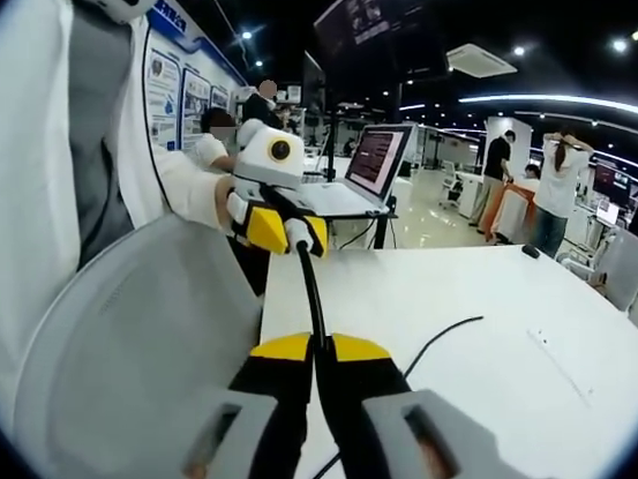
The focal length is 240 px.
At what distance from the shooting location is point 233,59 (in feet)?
9.70

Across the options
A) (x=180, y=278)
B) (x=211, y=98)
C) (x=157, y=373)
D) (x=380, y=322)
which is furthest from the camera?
(x=211, y=98)

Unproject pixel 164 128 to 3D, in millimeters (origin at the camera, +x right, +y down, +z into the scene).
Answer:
(-1486, -1029, 1796)

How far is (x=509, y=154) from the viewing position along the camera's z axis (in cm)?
233.4

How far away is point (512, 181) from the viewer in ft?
6.93

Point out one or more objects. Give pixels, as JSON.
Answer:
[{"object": "cable", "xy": [307, 284]}]

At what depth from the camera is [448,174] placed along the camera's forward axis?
154.34 inches

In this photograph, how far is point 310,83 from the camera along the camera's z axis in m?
1.27

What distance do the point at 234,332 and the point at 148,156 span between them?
0.30m

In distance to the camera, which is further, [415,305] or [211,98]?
[211,98]

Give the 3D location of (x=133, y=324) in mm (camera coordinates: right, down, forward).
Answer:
(-193, 92, 187)

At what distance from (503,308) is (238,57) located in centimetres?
441.9

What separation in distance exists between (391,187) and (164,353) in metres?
0.60

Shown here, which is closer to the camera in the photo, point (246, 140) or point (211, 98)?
point (246, 140)

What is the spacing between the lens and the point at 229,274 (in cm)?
40.5

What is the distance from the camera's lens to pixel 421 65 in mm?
409

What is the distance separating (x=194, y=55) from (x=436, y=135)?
4822mm

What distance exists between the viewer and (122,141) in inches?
8.32
